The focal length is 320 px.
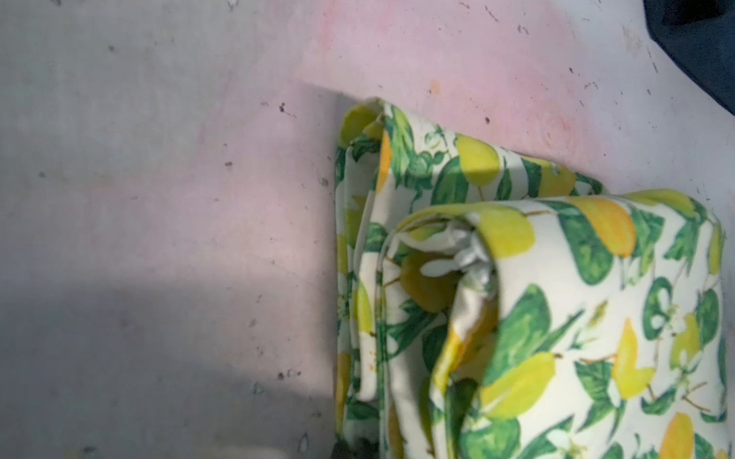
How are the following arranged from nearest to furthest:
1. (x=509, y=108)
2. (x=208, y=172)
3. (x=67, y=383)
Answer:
(x=67, y=383) → (x=208, y=172) → (x=509, y=108)

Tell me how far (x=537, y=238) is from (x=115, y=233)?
4.08 inches

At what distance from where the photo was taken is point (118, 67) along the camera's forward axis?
0.276ft

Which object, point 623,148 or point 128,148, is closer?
point 128,148

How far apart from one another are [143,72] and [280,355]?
0.082m

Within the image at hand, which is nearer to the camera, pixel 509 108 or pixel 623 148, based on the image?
pixel 509 108

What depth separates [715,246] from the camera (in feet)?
0.450

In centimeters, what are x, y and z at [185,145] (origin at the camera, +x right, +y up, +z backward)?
(-5.1, 2.1, -8.8)

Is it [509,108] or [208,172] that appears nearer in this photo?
[208,172]

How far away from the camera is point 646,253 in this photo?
0.106 meters

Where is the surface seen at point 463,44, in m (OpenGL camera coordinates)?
(0.044, 0.079, -0.156)

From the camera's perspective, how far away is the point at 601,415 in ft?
0.331

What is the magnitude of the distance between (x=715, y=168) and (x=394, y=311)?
38.1cm

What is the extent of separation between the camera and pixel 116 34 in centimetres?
8.6

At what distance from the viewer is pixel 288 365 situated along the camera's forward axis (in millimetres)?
88

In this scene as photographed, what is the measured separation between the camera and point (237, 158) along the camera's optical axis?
0.094 m

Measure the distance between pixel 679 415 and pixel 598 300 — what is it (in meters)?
0.090

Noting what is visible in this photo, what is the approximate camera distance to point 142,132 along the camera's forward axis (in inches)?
3.28

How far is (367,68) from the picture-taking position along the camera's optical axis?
12.5 centimetres

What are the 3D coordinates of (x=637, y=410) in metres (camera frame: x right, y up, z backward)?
(0.098, -0.062, -0.114)

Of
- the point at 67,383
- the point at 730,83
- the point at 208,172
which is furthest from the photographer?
the point at 730,83

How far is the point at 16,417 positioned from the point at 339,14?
14.3 cm

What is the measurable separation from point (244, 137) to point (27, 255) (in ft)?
0.190
